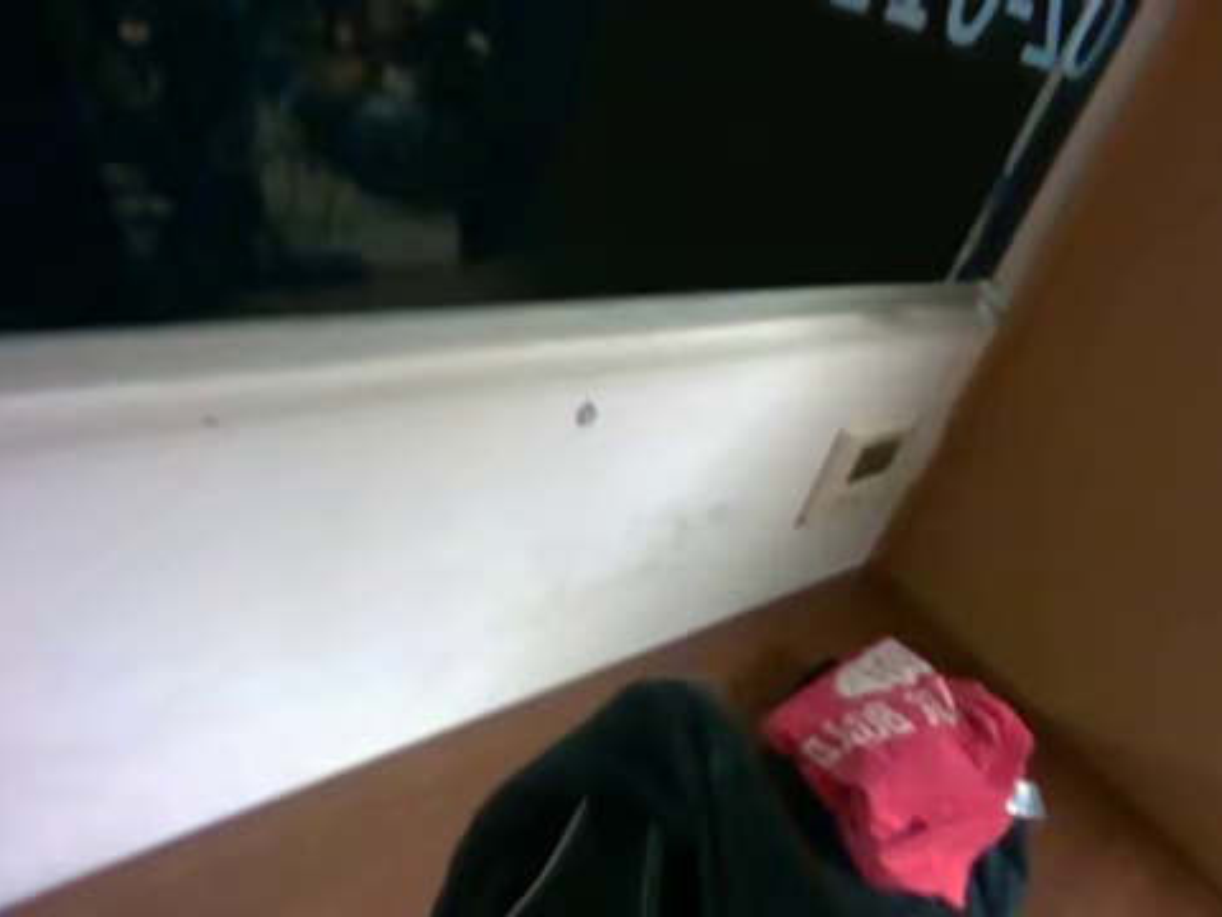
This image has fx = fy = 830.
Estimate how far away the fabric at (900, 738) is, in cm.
69.9
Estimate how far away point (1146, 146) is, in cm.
77.5
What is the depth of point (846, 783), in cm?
68.5
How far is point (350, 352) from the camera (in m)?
0.47
